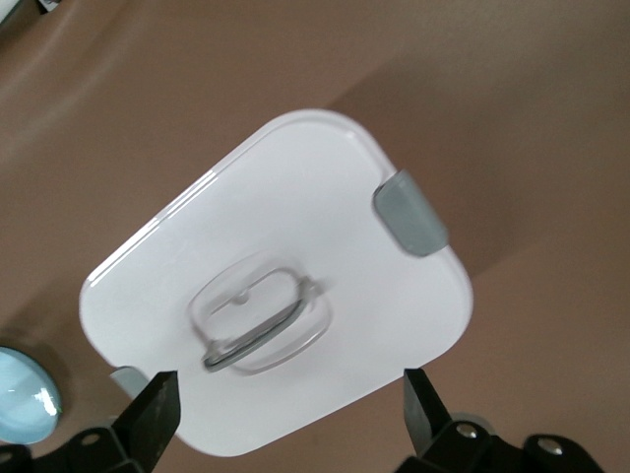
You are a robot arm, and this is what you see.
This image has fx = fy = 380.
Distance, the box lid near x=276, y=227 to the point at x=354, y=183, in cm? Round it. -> Roughly 7 centimetres.
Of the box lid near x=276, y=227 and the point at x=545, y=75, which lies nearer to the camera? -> It's the box lid near x=276, y=227.
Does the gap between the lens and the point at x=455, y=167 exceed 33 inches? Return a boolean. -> False
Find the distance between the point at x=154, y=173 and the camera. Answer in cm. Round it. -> 47 centimetres, roughly.
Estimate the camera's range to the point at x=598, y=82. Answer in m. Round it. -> Its depth is about 0.37 metres.
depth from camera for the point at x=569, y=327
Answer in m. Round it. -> Approximately 0.46 metres.
